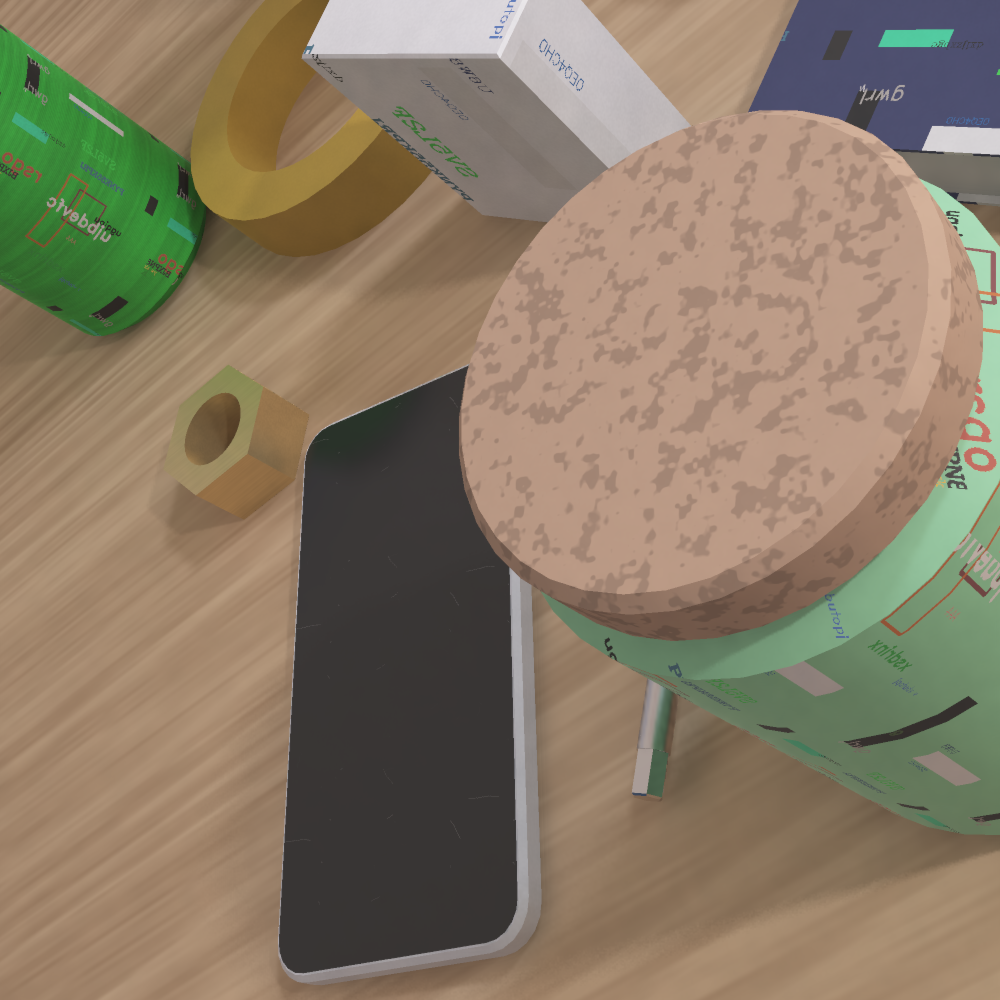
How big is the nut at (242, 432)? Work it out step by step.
Actual size ~ 3.8 cm
Endpoints: (203, 498), (268, 390)
Apparent size = sqrt((268 - 203)**2 + (498 - 390)**2) = 126 px
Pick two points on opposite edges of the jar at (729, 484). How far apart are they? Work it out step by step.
Actual size ~ 8.8 cm
Endpoints: (729, 115), (729, 722)
Apparent size = 722 - 115 = 607 px
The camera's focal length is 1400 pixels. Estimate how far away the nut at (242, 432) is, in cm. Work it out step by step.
Distance from the camera = focal length * actual size / apparent size = 1400 * 3.8 / 126 = 42.2 cm
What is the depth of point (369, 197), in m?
0.443
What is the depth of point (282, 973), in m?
0.356
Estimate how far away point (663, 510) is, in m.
0.177
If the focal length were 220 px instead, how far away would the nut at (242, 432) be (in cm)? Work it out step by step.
Distance from the camera = focal length * actual size / apparent size = 220 * 3.8 / 126 = 6.6 cm
